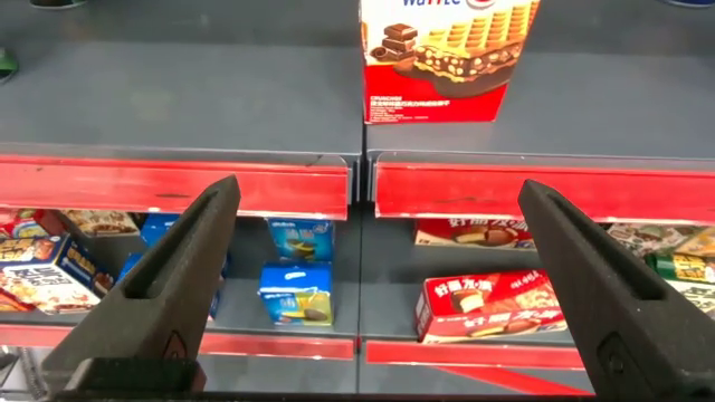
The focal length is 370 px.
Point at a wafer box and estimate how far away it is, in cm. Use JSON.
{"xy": [442, 45], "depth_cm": 21.8}
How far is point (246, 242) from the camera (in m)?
0.673
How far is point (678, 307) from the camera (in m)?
0.074
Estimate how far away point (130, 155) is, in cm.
25.7
